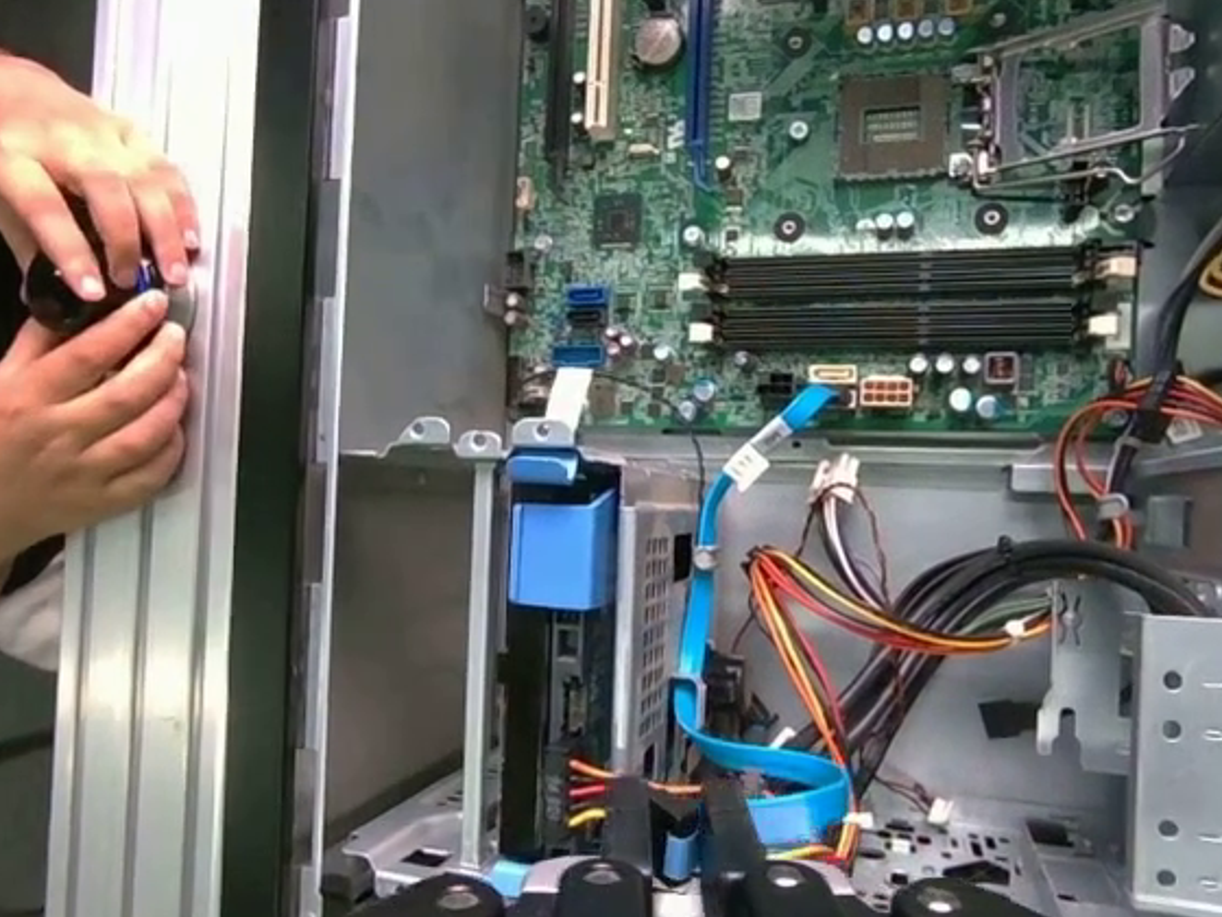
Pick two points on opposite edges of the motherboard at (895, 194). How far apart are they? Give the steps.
Real size ≈ 24.2 cm
Endpoints: (518, 194), (1146, 194)
Size in pixels = 1146 − 518 = 628 px
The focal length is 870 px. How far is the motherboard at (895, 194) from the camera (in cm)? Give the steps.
Distance from the camera = focal length × real size / size in pixels = 870 × 24.2 / 628 = 33.5 cm
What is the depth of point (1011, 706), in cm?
32.4
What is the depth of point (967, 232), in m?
0.323
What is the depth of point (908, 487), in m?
0.336
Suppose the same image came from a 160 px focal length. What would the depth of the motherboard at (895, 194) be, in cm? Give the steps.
Distance from the camera = focal length × real size / size in pixels = 160 × 24.2 / 628 = 6.2 cm
